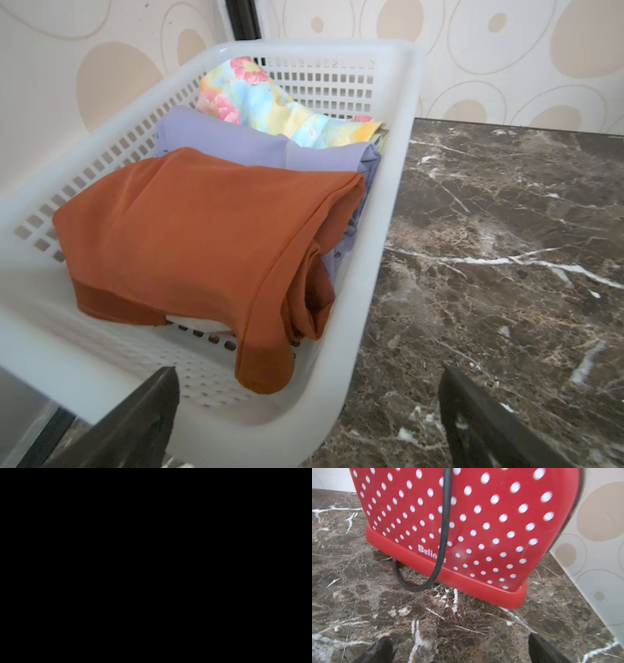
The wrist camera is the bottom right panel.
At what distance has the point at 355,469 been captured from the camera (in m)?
0.149

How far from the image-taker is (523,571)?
159mm

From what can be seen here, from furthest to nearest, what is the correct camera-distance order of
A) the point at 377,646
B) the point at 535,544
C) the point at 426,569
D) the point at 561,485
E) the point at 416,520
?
the point at 426,569 → the point at 416,520 → the point at 535,544 → the point at 561,485 → the point at 377,646

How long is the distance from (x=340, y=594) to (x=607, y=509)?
1.562 feet

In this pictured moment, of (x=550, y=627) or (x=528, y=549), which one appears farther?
(x=550, y=627)

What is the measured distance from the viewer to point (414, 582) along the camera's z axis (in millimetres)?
211

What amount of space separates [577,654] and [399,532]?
27.9 centimetres

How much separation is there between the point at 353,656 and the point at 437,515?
0.164 meters

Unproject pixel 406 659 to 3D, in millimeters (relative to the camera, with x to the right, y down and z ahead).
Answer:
(-67, 95, 150)

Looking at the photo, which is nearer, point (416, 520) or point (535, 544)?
point (535, 544)

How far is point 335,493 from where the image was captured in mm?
323

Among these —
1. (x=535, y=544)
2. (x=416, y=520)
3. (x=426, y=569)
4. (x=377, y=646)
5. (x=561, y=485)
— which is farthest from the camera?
(x=426, y=569)

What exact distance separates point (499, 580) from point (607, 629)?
19.5cm

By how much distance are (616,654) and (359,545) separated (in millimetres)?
421

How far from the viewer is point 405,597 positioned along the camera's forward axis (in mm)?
194

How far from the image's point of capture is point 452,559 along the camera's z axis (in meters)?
0.177

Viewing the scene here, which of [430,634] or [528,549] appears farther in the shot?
[430,634]

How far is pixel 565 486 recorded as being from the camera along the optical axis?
104mm

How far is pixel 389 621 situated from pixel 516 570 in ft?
0.536

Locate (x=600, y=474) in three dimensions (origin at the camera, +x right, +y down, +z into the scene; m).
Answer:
(0.265, -0.171, 0.295)

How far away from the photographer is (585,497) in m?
0.321

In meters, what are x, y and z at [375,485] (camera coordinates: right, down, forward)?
(-0.104, -0.084, 0.151)

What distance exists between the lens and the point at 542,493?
0.351 ft
